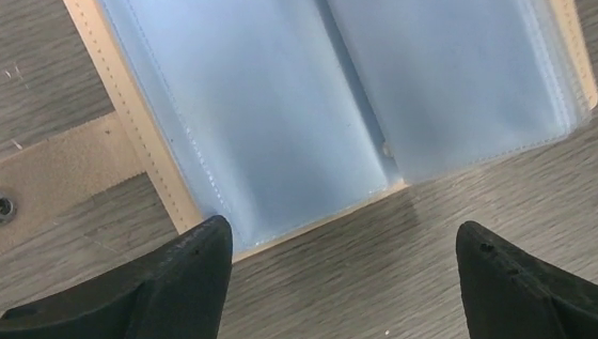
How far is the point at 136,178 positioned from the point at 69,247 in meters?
0.032

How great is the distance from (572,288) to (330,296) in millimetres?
101

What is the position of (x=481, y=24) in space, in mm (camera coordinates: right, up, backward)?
(50, 40, -122)

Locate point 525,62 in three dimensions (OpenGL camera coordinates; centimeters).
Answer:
(6.1, 2.9, -11.9)

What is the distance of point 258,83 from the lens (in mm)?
151

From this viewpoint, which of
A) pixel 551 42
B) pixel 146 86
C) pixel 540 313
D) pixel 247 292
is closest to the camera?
pixel 540 313

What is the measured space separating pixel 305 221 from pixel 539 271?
8.0 centimetres

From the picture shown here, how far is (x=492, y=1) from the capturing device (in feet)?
0.388

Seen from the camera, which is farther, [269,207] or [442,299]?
[442,299]

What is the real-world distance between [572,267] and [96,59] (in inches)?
7.57

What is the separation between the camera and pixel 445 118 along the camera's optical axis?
137 millimetres

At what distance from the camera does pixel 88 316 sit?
76mm

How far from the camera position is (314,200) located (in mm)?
155

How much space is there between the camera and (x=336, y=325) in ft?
0.568

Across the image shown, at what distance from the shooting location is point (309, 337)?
0.173 m

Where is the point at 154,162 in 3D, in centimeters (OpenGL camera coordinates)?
(-4.7, 0.2, -15.9)

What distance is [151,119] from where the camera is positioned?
0.154 metres

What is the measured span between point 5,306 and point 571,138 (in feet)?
0.695

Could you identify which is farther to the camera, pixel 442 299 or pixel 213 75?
pixel 442 299

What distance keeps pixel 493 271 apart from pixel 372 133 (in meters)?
0.066

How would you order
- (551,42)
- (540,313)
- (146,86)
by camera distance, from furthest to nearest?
(146,86) → (551,42) → (540,313)

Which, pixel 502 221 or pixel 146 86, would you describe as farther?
pixel 502 221

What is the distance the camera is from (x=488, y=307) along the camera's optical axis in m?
0.111
